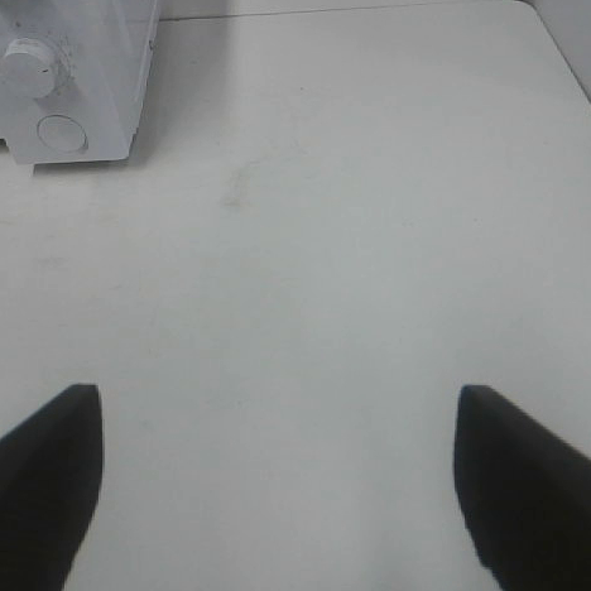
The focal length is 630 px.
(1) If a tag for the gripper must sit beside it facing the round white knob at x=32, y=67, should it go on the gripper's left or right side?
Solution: left
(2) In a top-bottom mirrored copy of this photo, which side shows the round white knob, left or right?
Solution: left
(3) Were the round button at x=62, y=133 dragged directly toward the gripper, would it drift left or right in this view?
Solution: right
